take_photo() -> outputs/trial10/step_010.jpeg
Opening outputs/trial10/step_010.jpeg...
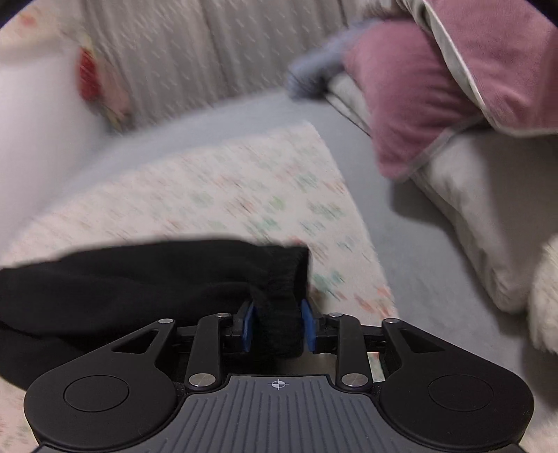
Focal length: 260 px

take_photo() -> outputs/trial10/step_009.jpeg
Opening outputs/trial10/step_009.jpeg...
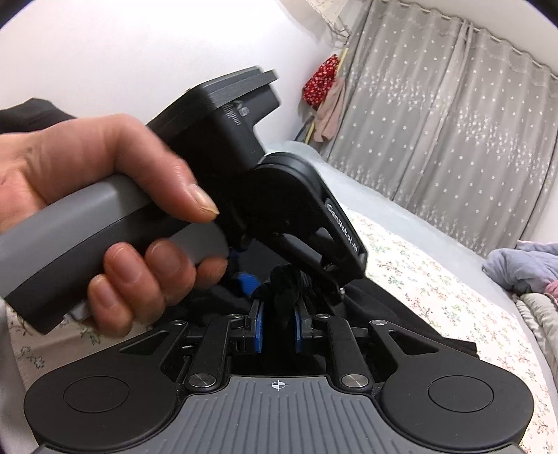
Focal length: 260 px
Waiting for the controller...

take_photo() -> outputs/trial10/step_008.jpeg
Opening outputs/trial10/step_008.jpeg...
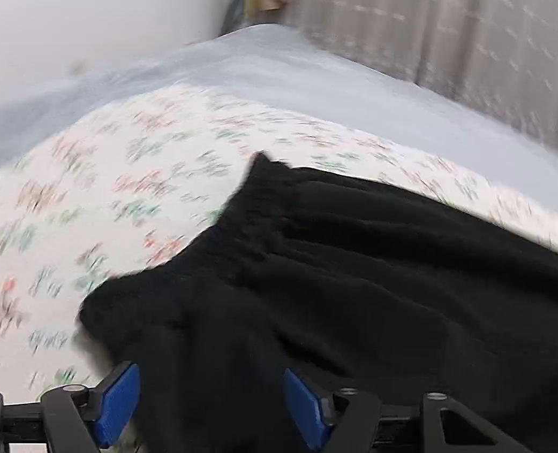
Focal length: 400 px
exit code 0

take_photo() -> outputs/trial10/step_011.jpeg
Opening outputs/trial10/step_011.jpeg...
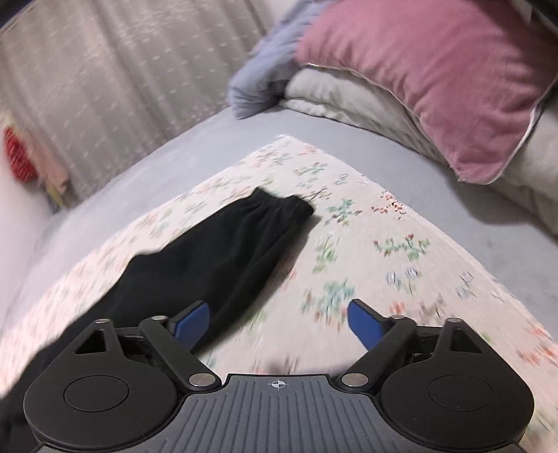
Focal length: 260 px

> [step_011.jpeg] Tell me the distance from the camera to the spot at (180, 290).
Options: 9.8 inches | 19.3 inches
9.8 inches
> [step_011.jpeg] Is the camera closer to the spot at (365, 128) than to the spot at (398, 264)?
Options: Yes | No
No
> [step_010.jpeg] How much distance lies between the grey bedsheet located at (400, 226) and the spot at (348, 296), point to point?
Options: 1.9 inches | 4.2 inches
4.2 inches
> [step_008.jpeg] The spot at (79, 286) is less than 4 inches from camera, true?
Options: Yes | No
No
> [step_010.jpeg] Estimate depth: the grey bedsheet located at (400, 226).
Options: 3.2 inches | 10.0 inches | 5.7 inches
10.0 inches
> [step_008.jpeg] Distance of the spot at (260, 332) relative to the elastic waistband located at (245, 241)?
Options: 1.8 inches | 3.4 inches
3.4 inches
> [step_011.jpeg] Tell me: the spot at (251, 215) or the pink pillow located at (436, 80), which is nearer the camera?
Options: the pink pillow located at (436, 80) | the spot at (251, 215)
the pink pillow located at (436, 80)
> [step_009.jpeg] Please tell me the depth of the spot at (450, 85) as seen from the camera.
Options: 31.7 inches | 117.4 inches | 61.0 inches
61.0 inches
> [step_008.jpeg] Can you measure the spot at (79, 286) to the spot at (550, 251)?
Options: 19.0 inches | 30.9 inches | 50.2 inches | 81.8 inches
19.0 inches
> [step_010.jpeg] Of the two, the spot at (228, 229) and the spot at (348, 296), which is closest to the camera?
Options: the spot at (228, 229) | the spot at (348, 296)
the spot at (348, 296)
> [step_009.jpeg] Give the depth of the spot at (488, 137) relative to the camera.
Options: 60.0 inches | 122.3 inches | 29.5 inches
60.0 inches
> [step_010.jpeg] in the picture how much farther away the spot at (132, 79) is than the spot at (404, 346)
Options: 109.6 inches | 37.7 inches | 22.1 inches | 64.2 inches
64.2 inches
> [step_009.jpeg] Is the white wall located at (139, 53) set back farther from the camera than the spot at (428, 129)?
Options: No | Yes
No
